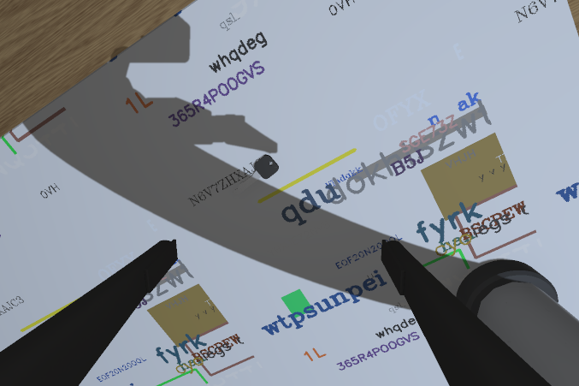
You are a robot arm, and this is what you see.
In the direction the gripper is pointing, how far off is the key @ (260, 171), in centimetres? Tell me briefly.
The remaining forward travel before the fingers are even with the key @ (260, 171) is 13.9 cm.
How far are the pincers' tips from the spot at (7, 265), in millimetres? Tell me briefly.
The spot at (7, 265) sits 363 mm from the gripper's fingertips.
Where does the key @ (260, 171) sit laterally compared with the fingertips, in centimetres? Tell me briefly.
The TCP must translate sideways to align with the key @ (260, 171), by 2.8 cm left.
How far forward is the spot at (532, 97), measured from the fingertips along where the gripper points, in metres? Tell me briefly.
Along the tool axis, the spot at (532, 97) sits beyond the tool tip by 0.137 m.
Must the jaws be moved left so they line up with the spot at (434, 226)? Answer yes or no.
No
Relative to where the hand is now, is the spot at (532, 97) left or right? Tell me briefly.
Relative to the gripper, the spot at (532, 97) is on the right.
